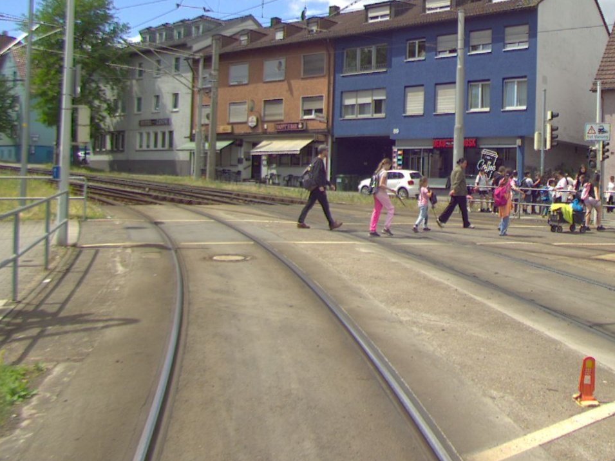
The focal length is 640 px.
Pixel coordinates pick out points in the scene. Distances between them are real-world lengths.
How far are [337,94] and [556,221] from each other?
27.5 metres

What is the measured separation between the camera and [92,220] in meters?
14.4

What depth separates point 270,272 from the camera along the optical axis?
839cm

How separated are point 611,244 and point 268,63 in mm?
37210

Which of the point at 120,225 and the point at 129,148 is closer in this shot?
the point at 120,225

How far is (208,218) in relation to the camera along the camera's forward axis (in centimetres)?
1522

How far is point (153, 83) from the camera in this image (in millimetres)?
55870

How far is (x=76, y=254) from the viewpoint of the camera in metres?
10.1

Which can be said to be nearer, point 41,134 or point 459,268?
point 459,268

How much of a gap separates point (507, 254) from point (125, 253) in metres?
5.94

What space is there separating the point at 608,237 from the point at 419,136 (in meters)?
24.6

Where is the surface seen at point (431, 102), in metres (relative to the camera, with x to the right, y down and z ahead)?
(7.11, -7.05, 35.78)

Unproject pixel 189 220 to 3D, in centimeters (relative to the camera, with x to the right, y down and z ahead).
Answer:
(-254, -24, 1469)

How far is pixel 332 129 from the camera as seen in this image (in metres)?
41.5

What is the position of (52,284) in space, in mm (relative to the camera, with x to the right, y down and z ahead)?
(-2840, 563, 7937)

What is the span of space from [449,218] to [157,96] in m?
43.5

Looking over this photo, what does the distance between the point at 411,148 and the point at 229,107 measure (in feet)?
55.4

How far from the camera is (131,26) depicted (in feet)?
183

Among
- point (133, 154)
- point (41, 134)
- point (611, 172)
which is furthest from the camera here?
point (41, 134)

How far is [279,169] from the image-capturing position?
45387mm

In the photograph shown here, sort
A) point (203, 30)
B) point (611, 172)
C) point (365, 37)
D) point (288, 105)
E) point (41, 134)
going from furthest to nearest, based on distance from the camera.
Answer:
1. point (41, 134)
2. point (203, 30)
3. point (288, 105)
4. point (365, 37)
5. point (611, 172)

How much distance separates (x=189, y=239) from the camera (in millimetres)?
11512

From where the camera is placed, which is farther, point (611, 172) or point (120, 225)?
point (611, 172)
